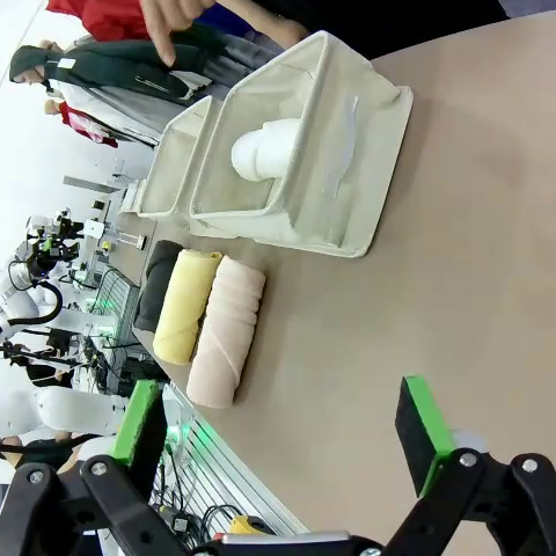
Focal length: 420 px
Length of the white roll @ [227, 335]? About 0.208 meters
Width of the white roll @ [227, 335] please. About 0.072 meters
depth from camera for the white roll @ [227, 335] About 0.580 meters
